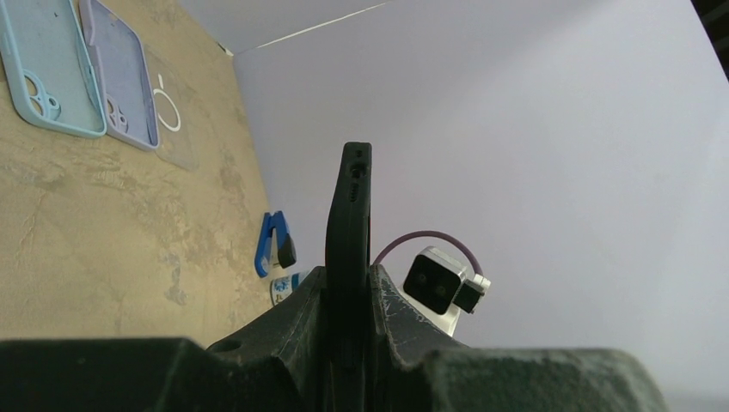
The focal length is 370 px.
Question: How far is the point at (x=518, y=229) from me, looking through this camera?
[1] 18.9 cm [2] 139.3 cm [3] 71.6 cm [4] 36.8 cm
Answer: [3] 71.6 cm

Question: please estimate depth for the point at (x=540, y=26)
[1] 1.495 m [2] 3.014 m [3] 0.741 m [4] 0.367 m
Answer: [3] 0.741 m

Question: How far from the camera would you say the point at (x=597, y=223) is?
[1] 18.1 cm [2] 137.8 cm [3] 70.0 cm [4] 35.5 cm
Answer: [3] 70.0 cm

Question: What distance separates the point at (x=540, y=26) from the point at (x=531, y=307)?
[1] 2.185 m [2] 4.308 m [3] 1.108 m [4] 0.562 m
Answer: [4] 0.562 m

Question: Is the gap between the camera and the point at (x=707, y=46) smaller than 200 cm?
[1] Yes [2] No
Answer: [1] Yes

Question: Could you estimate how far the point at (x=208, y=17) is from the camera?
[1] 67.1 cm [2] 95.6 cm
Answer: [1] 67.1 cm

